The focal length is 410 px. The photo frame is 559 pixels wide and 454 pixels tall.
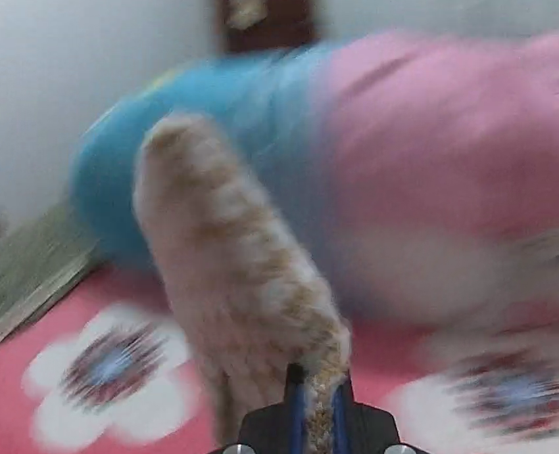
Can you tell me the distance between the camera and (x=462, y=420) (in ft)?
0.933

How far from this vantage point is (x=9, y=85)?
1.404m

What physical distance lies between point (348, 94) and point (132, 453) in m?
0.359

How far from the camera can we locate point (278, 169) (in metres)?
0.370

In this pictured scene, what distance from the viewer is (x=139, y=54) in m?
1.926

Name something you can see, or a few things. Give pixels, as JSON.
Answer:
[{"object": "sleeve", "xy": [238, 259]}]

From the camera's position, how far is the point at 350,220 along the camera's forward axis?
1.199 feet

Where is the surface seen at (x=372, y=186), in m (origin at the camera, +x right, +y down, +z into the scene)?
(0.079, -0.036, 0.340)

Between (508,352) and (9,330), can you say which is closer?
(508,352)

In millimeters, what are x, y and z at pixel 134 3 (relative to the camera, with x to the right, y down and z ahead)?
(-776, -1200, 1813)

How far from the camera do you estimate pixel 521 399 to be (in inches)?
11.45

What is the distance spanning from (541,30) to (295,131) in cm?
168.4

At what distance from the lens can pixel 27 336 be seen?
47.0 centimetres

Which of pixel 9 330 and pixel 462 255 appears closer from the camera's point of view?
pixel 462 255

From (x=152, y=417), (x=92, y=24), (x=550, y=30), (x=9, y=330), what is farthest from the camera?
(x=92, y=24)

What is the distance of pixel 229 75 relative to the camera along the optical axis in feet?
1.286

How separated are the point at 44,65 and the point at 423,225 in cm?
184.8

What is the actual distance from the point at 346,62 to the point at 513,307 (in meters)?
0.310
